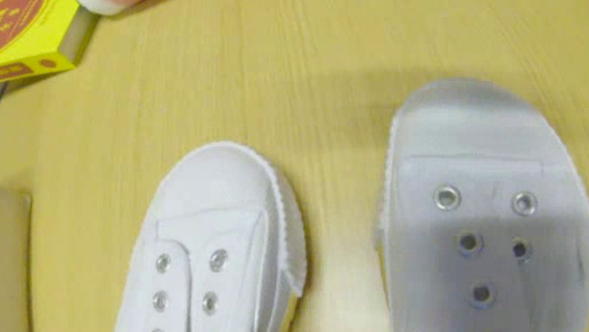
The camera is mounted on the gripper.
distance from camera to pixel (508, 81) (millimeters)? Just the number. 175
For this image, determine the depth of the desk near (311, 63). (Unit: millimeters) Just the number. 219
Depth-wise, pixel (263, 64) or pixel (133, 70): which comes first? pixel (263, 64)
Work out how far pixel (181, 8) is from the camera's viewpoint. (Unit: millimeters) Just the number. 290
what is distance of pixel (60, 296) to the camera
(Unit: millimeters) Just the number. 214
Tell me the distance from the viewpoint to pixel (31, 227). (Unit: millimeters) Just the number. 252
